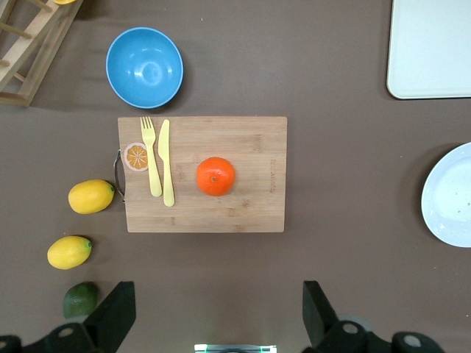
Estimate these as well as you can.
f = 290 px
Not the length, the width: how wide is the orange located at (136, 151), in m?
0.046 m, roughly.
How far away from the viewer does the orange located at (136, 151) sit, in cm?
55.9 cm or so.
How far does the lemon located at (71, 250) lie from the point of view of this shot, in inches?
Close to 22.0 in.
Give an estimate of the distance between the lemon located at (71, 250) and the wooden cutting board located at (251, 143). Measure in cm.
About 41.3 cm apart.
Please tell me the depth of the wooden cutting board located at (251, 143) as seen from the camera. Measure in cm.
About 56.0 cm.
